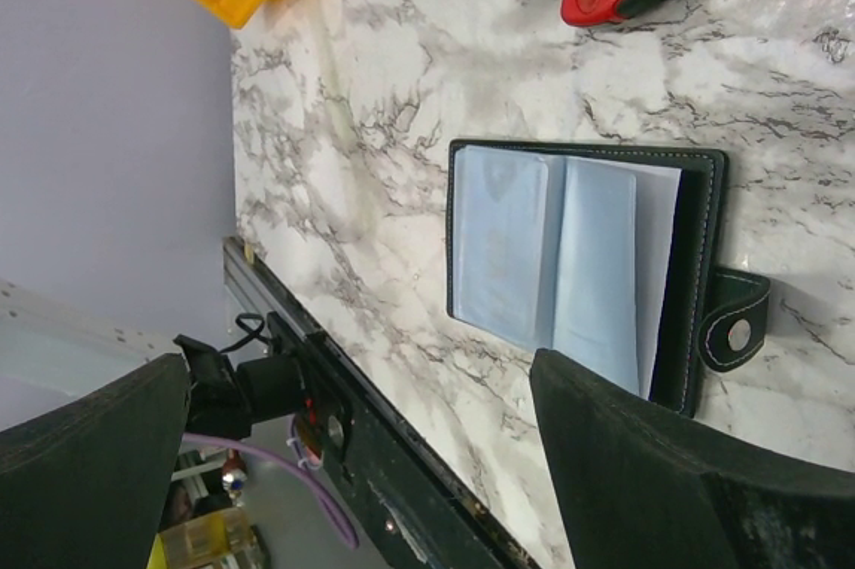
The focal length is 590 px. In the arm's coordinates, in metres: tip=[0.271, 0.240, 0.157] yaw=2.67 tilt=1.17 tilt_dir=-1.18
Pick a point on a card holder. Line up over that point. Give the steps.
Card holder: at (708, 329)
Going straight down, the gripper lands at: (682, 295)
Gap right in the picture ≈ 0.024 m
Gap up in the picture ≈ -0.002 m
Picture right, in the arm's axes = (cos(yaw), sin(yaw)) = (cos(2.67), sin(2.67)) = (-0.891, 0.454)
Picture up, in the arm's axes = (-sin(yaw), cos(yaw)) = (-0.454, -0.891)
Move = gap right × picture right + gap up × picture up = 0.024 × (-0.891, 0.454) + (-0.002) × (-0.454, -0.891) = (-0.020, 0.013) m
New position = tip + move = (0.271, 0.240) + (-0.020, 0.013) = (0.251, 0.253) m
Distance to move = √((-0.020)² + 0.013²) = 0.024 m
Lined up before the move (within 0.02 m)? 0.024 ≥ 0.02, so no
